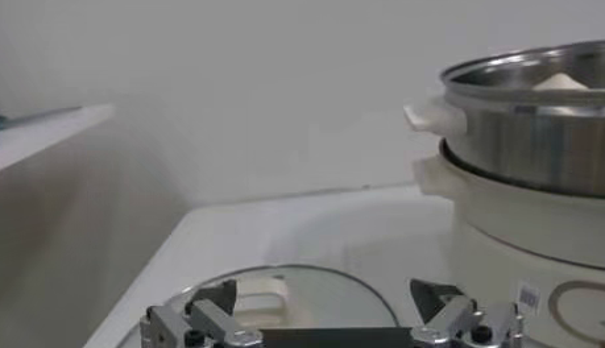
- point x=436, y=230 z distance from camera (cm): 58.6
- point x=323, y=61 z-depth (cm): 69.1
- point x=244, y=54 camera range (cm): 69.5
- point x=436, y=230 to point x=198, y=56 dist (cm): 45.4
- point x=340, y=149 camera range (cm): 73.7
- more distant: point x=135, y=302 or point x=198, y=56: point x=198, y=56
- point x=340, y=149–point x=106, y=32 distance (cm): 42.5
